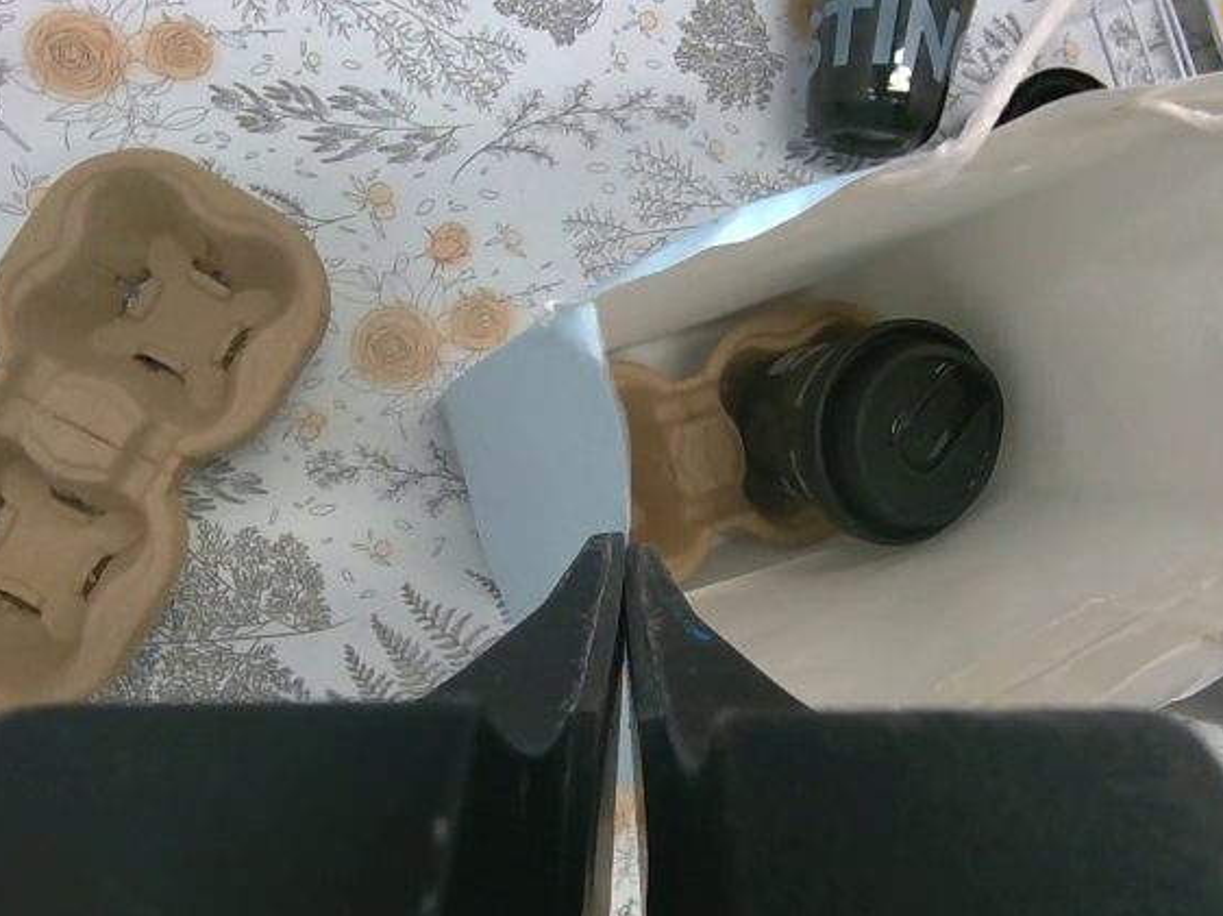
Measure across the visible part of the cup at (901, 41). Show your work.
Physical size: about 6.8 cm
Edges: (811, 38), (957, 43)
Size in the image = sqrt((957 - 811)^2 + (43 - 38)^2) = 146 px
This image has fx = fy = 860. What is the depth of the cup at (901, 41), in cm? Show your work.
Distance = focal length * physical size / size in the image = 860 * 6.8 / 146 = 40.1 cm
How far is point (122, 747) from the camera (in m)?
0.032
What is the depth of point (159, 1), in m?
0.374
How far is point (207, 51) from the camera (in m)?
0.379
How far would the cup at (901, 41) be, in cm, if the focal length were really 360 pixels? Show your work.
Distance = focal length * physical size / size in the image = 360 * 6.8 / 146 = 16.8 cm
